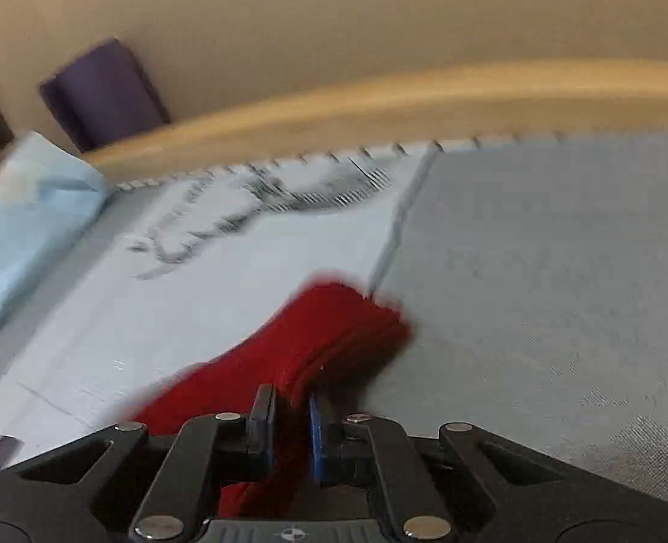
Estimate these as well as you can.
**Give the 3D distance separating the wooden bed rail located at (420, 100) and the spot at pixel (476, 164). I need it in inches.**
2.9 inches

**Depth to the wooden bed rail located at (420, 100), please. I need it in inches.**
13.8 inches

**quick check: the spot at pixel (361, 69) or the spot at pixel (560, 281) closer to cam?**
the spot at pixel (560, 281)

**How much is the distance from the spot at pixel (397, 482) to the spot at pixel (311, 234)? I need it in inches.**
10.4 inches

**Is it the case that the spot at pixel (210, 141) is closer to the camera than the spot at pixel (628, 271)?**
no

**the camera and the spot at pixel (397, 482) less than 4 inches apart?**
yes

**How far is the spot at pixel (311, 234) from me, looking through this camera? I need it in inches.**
12.8 inches

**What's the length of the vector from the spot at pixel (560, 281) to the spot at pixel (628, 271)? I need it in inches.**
1.5 inches

